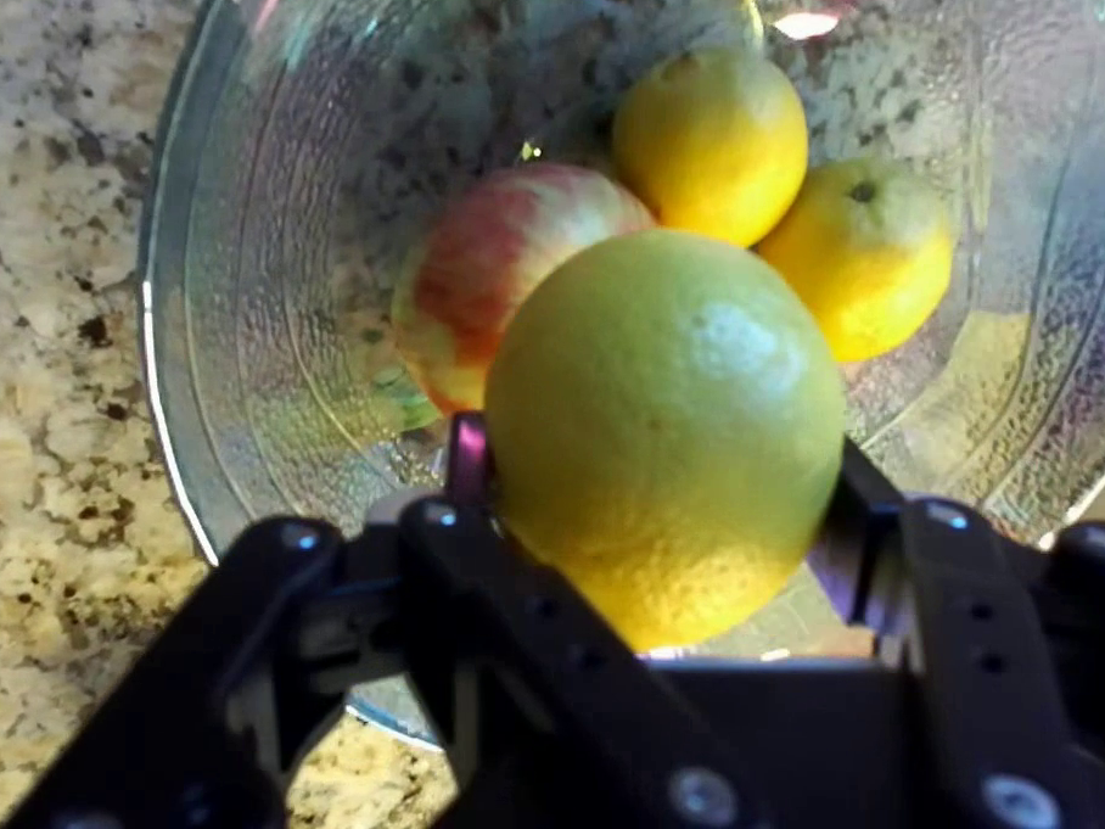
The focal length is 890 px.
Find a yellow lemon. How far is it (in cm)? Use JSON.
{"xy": [662, 380], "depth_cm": 12.0}
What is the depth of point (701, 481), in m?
0.12
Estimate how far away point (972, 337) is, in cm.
32.0
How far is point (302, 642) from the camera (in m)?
0.11
